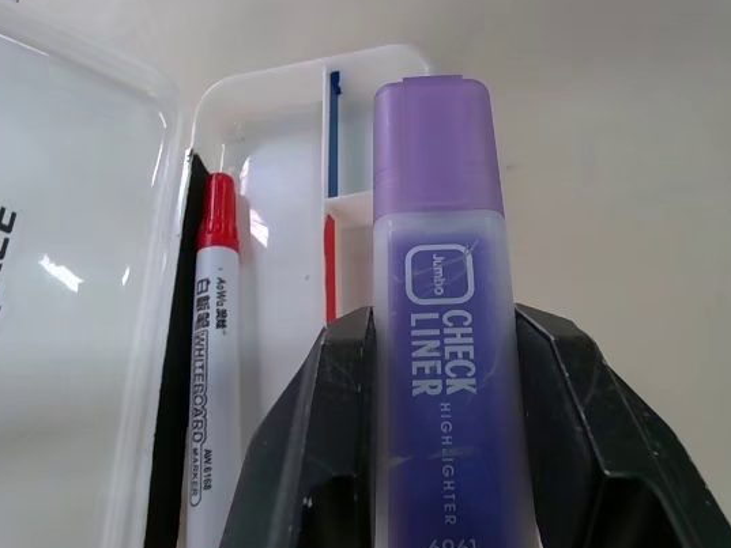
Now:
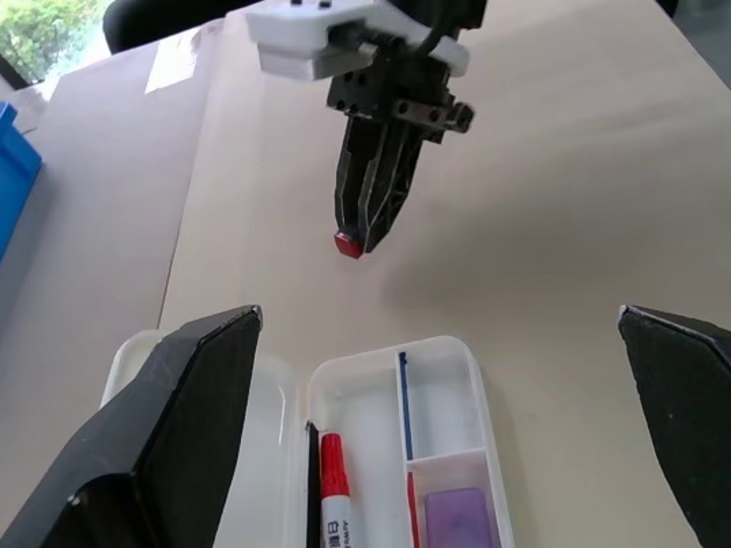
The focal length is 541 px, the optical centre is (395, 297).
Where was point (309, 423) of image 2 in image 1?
[193, 154]
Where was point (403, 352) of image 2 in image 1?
[336, 72]
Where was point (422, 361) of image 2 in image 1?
[362, 88]
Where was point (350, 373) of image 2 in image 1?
[259, 102]
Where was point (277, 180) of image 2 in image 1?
out of view
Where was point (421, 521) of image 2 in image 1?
[337, 280]
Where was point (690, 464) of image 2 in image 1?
on the gripper
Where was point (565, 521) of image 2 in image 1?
[540, 289]
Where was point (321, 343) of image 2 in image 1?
[224, 68]
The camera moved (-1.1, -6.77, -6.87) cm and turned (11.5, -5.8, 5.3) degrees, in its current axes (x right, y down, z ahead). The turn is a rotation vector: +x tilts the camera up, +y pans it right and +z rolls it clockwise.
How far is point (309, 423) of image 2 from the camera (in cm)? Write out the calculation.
Match in image 1: (193, 154)
Lens distortion: small
Without the rotation = (193, 154) rotated by (-11.5, 5.8, -5.3) degrees = (251, 284)
Parallax in y = 284 - 423 = -139 px
Pixels from centre = 284 - 297 = -13 px
Depth = (focal length * move down - pixels from centre * move ahead) / parallax = (541 * (-6.77) - (-13) * (-6.87)) / (-139) = (-3662.57 - 89.31) / (-139) = -3751.88 / (-139) = 27.0 cm
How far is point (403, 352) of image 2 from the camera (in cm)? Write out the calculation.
Match in image 1: (336, 72)
Lens distortion: small
Without the rotation = (336, 72) rotated by (-11.5, 5.8, -5.3) degrees = (379, 196)
Parallax in y = 196 - 352 = -156 px
Pixels from centre = 196 - 297 = -101 px
Depth = (focal length * move down - pixels from centre * move ahead) / parallax = (541 * (-6.77) - (-101) * (-6.87)) / (-156) = (-3662.57 - 693.87) / (-156) = -4356.44 / (-156) = 27.9 cm
